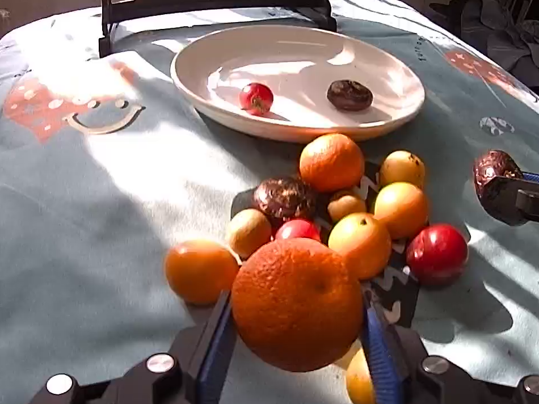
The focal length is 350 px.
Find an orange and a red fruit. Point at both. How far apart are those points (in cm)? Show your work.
Orange: at (297, 302), depth ≈ 9.7 cm
Red fruit: at (256, 97), depth ≈ 27.6 cm
Offset across the image ≈ 12.3 cm
Depth offset = 27.6 - 9.7 = 17.9 cm
Distance = sqrt(offset across the image^2 + depth offset^2) = sqrt(12.3^2 + 17.9^2) = 21.7 cm
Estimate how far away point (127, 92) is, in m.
0.317
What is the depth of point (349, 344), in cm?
10.6
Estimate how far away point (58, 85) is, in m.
0.305
